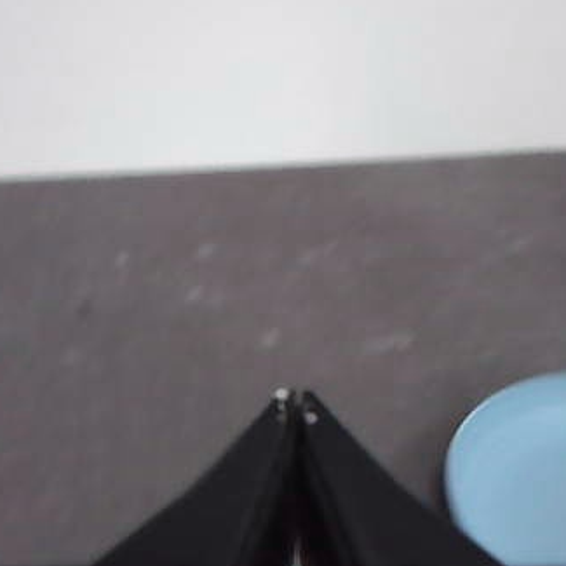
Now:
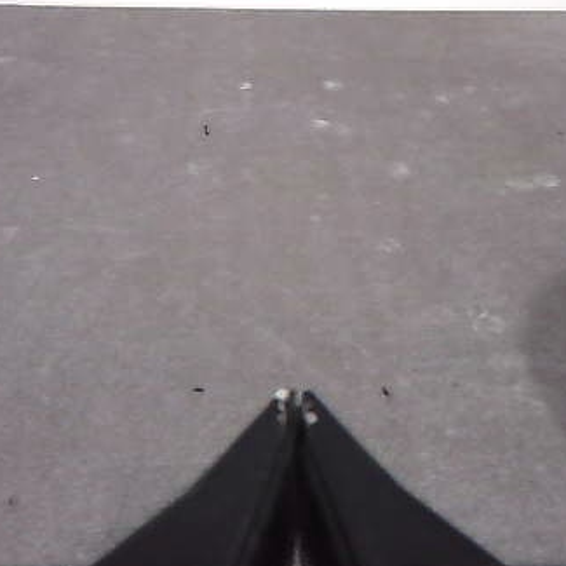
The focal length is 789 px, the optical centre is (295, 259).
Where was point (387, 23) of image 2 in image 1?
[255, 181]
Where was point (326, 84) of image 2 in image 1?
[200, 251]
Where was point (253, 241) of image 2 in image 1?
[130, 431]
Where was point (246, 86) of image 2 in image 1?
[123, 259]
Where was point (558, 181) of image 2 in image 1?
[410, 339]
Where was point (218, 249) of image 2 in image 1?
[96, 445]
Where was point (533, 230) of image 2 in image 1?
[389, 393]
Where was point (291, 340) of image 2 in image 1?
hidden
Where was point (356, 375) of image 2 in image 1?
out of view
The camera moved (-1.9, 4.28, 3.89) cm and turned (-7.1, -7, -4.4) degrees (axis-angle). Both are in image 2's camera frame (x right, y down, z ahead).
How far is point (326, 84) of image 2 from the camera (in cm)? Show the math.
In image 1: (200, 251)
Lens distortion: small
Without the rotation = (200, 251) rotated by (7.1, 7, 4.4) degrees = (301, 149)
Shift in y = 149 - 84 = 65 px
Pixels from centre = 149 - 259 = -110 px
Depth = (focal length × move down - pixels from centre × move ahead) / shift = (789 × 4.28 - (-110) × 3.89) / 65 = (3376.92 - (-427.9)) / 65 = 3804.82 / 65 = 58.5 cm
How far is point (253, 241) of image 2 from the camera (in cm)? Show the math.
In image 1: (130, 431)
Lens distortion: small
Without the rotation = (130, 431) rotated by (7.1, 7, 4.4) degrees = (222, 320)
Shift in y = 320 - 241 = 79 px
Pixels from centre = 320 - 259 = 61 px
Depth = (focal length × move down - pixels from centre × move ahead) / shift = (789 × 4.28 - 61 × 3.89) / 79 = (3376.92 - 237.29) / 79 = 3139.63 / 79 = 39.7 cm
